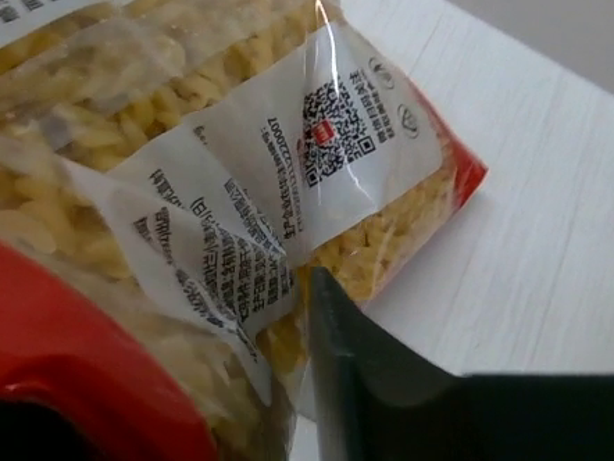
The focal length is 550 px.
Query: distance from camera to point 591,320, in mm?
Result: I'd estimate 216 mm.
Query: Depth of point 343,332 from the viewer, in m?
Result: Close to 0.097 m.
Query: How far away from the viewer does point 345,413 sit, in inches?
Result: 2.5 in, roughly.
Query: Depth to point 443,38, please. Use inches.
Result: It's 9.7 in away.
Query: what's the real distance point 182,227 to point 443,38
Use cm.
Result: roughly 19.0 cm
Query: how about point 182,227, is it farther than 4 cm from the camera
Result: yes
